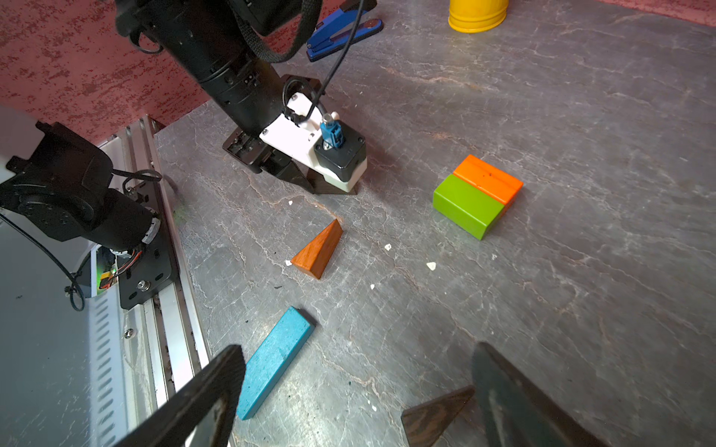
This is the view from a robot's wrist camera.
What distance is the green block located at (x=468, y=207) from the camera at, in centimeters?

24.4 centimeters

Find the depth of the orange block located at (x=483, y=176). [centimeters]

25.6 centimeters

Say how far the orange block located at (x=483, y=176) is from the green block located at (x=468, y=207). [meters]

0.038 meters

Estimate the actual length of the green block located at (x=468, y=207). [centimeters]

6.1 centimeters

